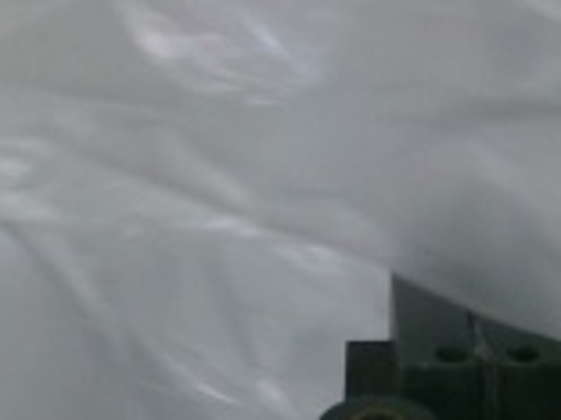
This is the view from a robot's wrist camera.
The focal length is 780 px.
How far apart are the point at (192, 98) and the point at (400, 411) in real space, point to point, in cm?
approximately 11.9 cm
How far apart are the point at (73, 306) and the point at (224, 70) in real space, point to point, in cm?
approximately 6.1 cm
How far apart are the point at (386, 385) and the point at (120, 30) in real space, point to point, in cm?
approximately 12.8 cm
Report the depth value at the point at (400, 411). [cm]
approximately 7.2 cm
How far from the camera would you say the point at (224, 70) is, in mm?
approximately 179 mm
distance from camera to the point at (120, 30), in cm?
approximately 18.6 cm
